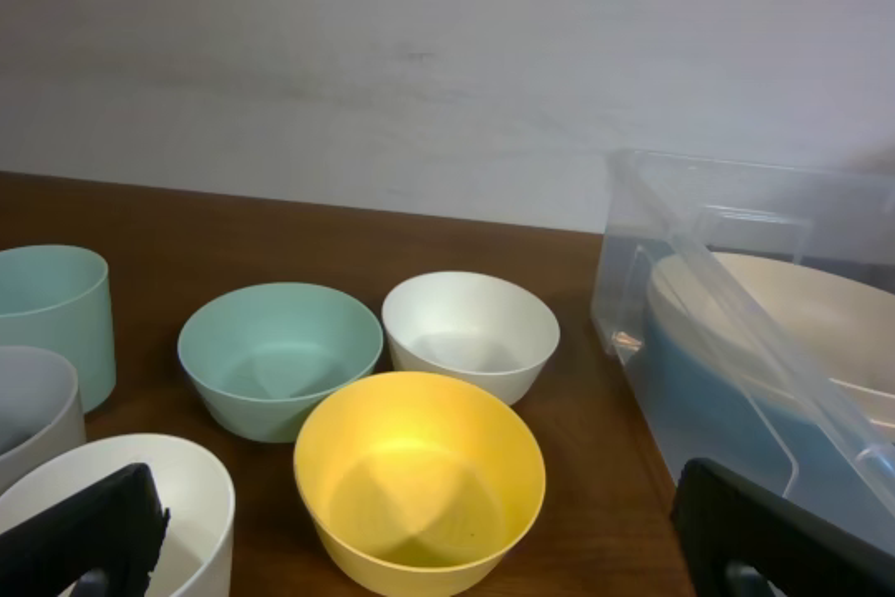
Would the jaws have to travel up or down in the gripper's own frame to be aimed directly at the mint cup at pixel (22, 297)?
down

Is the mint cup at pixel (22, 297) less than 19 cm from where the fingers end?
no

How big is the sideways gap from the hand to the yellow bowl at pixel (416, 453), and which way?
left 0.4 cm

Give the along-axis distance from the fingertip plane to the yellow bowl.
around 16.7 cm

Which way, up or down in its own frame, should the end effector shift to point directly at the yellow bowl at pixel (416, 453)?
down

